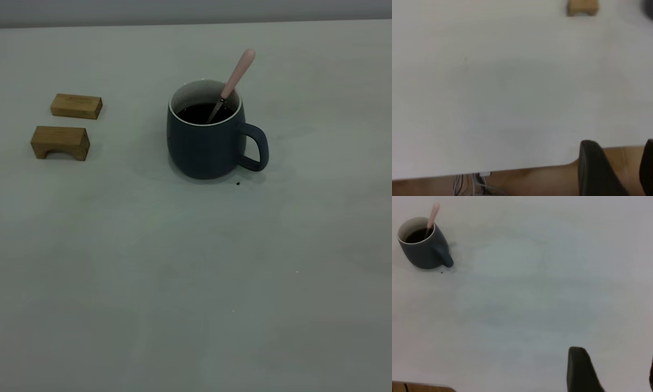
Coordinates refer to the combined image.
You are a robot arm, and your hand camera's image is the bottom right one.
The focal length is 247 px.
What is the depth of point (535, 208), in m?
0.67
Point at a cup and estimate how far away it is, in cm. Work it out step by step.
Pixel: (422, 249)
Endpoints: (405, 255), (443, 236)
Size in pixels = √((443 - 405)² + (255 - 236)²) = 42 px
Real size ≈ 9.3 cm
Distance from the camera = focal length · real size / size in pixels = 247 · 9.3 / 42 = 54.7 cm
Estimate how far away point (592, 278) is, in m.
0.56
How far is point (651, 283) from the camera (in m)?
0.55
